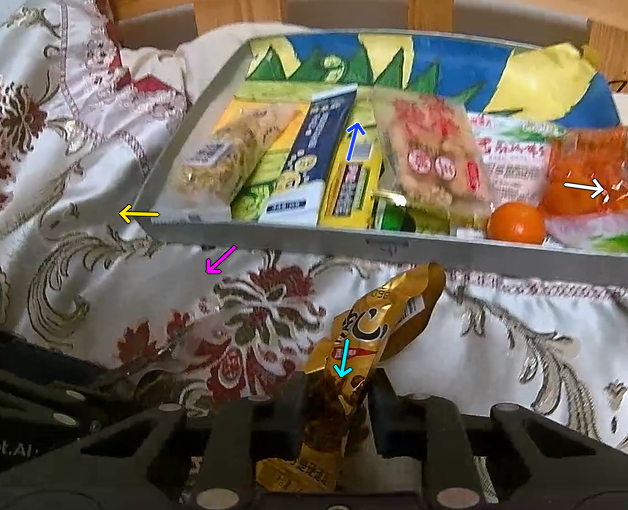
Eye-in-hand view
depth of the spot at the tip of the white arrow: 18.9 cm.
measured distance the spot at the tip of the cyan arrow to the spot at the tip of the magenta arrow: 14.8 cm.
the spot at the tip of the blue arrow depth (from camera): 32.2 cm.
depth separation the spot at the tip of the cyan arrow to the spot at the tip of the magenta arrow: 12.3 cm.
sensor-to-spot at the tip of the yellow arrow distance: 30.1 cm.
